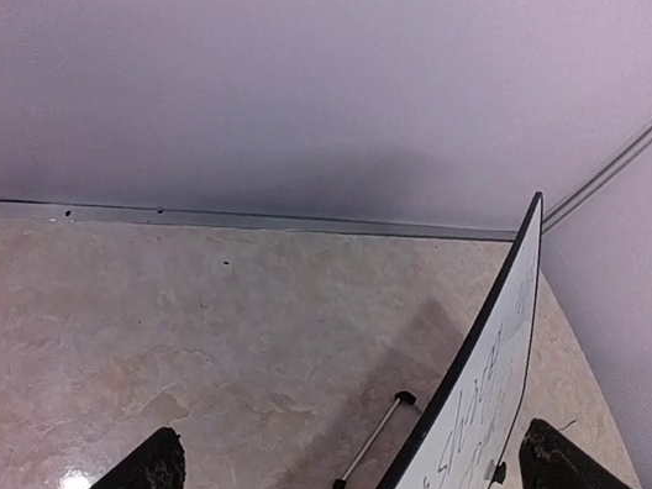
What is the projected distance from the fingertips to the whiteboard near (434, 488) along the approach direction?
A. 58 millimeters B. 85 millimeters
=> A
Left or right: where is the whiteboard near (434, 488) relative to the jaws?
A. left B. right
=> B
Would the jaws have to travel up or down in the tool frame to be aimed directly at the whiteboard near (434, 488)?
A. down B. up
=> A
